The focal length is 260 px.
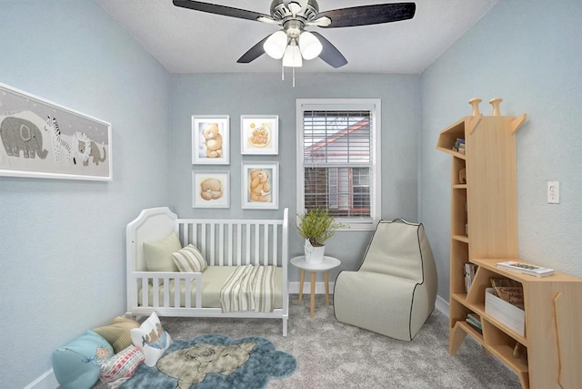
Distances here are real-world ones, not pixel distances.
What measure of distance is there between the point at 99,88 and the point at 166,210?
1231mm

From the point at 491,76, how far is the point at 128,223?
3.08 metres

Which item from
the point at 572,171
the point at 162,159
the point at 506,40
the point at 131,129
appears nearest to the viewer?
the point at 572,171

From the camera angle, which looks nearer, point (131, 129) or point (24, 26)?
point (24, 26)

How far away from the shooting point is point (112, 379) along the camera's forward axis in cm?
154

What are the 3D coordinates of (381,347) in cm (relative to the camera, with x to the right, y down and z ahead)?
(69, 116, 195)

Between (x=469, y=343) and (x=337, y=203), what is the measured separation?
1687 millimetres

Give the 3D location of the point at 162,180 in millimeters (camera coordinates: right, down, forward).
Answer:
(-1403, -149, 2811)

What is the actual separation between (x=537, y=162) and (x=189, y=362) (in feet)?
8.39

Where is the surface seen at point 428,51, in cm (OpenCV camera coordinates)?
(132, -137, 247)

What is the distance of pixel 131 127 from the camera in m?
2.28

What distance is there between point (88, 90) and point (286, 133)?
1.80 m

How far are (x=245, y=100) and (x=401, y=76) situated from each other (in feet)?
5.90

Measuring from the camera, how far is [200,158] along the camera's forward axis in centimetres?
294

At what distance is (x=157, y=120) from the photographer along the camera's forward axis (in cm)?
271

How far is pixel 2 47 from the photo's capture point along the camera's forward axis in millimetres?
1271

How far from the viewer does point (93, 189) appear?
1839mm

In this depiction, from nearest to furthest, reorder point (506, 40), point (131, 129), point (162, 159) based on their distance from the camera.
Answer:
point (506, 40) → point (131, 129) → point (162, 159)

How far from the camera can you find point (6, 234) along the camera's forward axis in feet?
4.26

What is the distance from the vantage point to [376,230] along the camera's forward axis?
270 centimetres

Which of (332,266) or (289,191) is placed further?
(289,191)

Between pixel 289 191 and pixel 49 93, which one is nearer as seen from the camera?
pixel 49 93

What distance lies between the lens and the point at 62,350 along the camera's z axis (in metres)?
1.47
